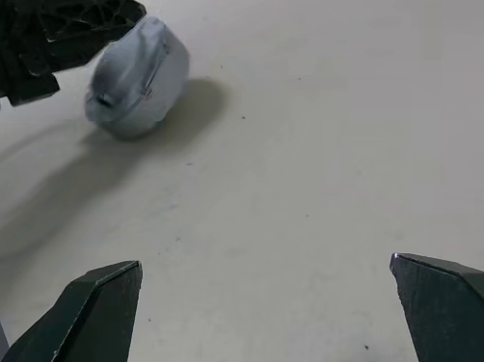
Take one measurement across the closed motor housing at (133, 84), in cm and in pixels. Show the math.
Physical size ≈ 8.1 cm
Edge pixels: (104, 128), (171, 30)
Size in the image = sqrt((171 - 104)^2 + (128 - 30)^2) = 119 px
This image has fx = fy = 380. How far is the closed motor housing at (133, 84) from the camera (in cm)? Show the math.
Distance = focal length * physical size / size in the image = 380 * 8.1 / 119 = 25.9 cm
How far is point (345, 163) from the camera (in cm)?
21.0
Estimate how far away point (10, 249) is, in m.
0.243
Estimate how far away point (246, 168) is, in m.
0.229
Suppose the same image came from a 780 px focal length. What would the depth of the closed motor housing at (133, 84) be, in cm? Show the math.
Distance = focal length * physical size / size in the image = 780 * 8.1 / 119 = 53.1 cm
